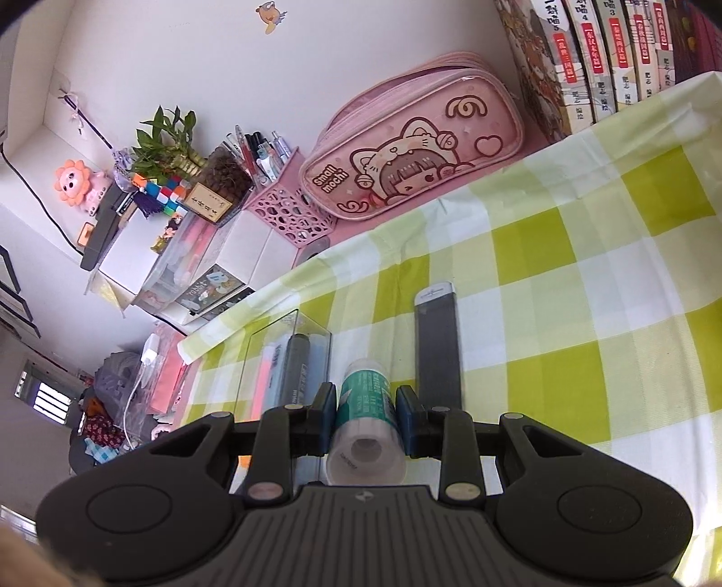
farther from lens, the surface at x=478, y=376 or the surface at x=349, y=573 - The surface at x=478, y=376
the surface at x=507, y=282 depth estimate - 211 millimetres
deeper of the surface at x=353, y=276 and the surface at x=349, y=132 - The surface at x=353, y=276
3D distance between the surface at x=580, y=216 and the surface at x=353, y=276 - 216 millimetres
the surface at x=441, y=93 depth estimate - 229 millimetres
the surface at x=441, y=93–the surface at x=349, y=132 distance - 90 millimetres
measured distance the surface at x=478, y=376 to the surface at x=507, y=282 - 68 millimetres
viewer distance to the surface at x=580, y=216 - 190 millimetres
